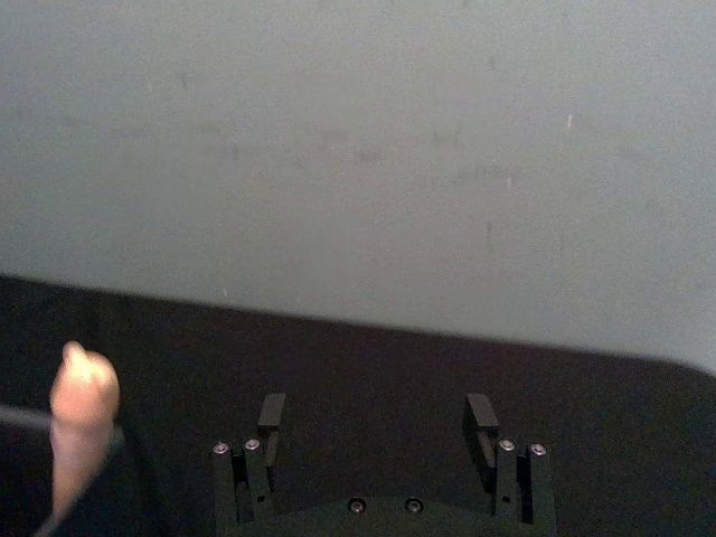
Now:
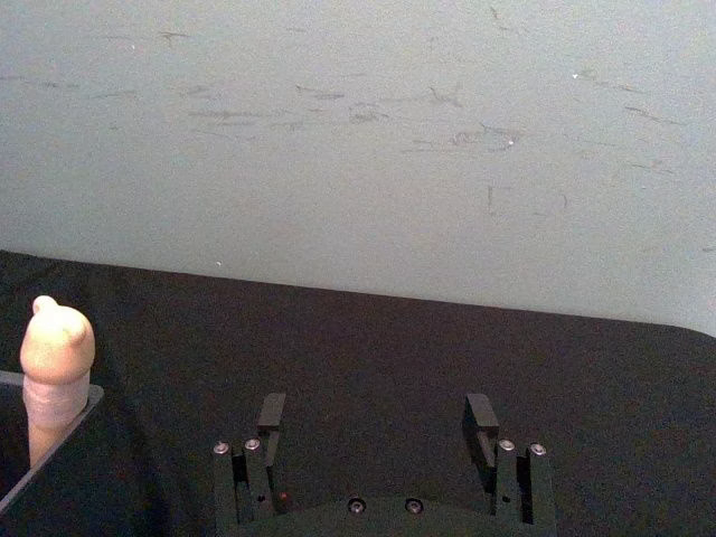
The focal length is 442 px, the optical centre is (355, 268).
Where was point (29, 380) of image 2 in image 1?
[59, 428]
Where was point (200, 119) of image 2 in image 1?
[210, 154]
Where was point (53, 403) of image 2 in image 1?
[81, 449]
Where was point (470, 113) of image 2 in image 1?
[469, 153]
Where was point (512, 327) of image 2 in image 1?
[510, 359]
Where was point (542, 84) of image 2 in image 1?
[538, 128]
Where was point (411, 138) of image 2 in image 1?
[412, 175]
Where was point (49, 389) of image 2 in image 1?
[79, 437]
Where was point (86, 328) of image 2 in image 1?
[112, 377]
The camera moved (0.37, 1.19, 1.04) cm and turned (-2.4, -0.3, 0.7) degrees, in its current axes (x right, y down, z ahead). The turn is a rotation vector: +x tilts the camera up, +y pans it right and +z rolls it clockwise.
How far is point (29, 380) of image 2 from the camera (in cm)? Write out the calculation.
In image 1: (59, 428)
Lens distortion: small
Without the rotation = (59, 428) rotated by (2.4, 0.3, -0.7) degrees = (68, 410)
Parallax in x = 68 − 29 = 39 px
Pixels from centre = 68 − 355 = -287 px
Depth = (focal length × move right − pixels from centre × move ahead) / parallax = (442 × 0.37 − (-287) × 1.04) / 39 = (163.54 − (-298.48)) / 39 = 462.02 / 39 = 11.8 cm
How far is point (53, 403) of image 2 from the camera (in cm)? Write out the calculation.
In image 1: (81, 449)
Lens distortion: small
Without the rotation = (81, 449) rotated by (2.4, 0.3, -0.7) degrees = (91, 430)
Parallax in x = 91 − 53 = 38 px
Pixels from centre = 91 − 355 = -264 px
Depth = (focal length × move right − pixels from centre × move ahead) / parallax = (442 × 0.37 − (-264) × 1.04) / 38 = (163.54 − (-274.56)) / 38 = 438.1 / 38 = 11.5 cm
